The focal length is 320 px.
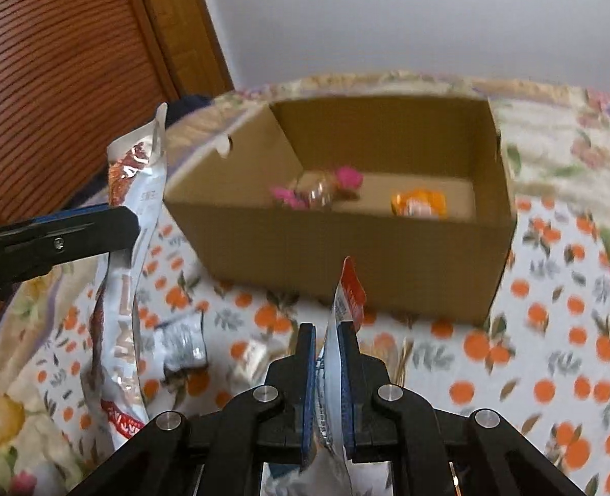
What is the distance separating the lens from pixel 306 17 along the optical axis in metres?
1.41

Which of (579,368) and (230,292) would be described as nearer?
(579,368)

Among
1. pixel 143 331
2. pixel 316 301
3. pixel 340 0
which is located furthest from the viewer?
pixel 340 0

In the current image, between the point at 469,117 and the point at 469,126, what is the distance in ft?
0.04

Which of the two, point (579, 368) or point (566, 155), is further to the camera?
point (566, 155)

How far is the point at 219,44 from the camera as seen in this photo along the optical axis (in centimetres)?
165.6

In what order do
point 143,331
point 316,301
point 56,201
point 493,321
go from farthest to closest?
point 56,201
point 143,331
point 316,301
point 493,321

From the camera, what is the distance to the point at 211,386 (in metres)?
0.27

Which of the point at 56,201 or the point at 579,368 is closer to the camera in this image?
the point at 579,368

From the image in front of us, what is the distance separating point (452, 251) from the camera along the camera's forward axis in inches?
7.64

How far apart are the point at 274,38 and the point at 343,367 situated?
6.451 feet

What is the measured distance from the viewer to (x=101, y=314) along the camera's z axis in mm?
119

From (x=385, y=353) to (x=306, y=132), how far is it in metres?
0.33

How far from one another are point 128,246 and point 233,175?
26.4 centimetres

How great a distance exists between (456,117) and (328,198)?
196 mm

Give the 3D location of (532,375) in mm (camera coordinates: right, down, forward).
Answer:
(188, 107, 195)

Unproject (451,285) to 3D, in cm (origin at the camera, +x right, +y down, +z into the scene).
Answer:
(11.1, 2.8, 22.0)

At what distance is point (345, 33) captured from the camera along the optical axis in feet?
4.64

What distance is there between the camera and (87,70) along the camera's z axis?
0.61 meters

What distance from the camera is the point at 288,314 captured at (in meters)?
0.31

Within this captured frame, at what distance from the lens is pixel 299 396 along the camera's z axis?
0.262ft

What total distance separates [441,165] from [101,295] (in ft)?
1.34

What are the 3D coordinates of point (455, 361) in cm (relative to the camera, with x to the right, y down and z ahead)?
(12.5, 9.6, 22.9)
